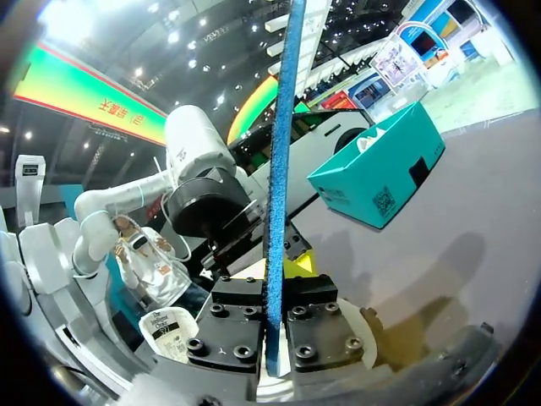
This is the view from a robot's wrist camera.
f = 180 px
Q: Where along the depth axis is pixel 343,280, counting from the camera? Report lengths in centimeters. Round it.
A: approximately 25 cm
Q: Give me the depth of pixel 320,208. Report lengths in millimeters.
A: approximately 717 mm
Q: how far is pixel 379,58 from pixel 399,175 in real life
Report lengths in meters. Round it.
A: approximately 8.11 m
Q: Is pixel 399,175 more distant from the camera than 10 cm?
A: yes
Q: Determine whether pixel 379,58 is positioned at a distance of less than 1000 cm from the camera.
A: yes
